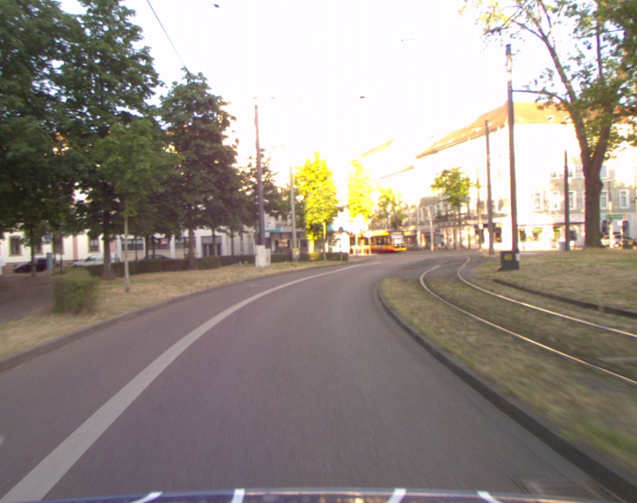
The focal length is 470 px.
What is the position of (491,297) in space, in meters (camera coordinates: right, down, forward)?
(4.45, 1.24, 13.72)

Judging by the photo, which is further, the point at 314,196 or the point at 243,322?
the point at 314,196

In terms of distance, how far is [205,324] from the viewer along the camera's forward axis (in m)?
9.91

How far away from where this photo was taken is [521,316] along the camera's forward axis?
34.6 ft

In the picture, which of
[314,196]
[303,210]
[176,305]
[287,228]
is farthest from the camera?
[287,228]

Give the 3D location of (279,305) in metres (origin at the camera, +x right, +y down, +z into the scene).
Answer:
(-1.17, 1.48, 12.94)

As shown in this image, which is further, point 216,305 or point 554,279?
point 554,279

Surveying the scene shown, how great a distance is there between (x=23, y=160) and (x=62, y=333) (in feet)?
26.4

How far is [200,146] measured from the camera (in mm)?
25321

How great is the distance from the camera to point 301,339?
8.50m

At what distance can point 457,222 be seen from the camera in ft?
262

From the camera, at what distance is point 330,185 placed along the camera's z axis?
45800mm

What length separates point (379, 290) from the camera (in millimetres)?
16465

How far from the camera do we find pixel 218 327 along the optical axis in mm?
9648

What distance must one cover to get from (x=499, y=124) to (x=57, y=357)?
73380mm

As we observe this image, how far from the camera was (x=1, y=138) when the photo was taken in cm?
1272

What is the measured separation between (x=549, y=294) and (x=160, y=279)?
14875 millimetres

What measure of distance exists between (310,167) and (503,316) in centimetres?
3663

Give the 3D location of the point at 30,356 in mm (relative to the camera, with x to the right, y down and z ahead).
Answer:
(-4221, 1539, 6307)

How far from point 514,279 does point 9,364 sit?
1604 centimetres

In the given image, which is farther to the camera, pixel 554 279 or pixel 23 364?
pixel 554 279

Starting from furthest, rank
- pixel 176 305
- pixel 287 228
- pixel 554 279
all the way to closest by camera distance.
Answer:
pixel 287 228 → pixel 554 279 → pixel 176 305

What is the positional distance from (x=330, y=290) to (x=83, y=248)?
44480 millimetres
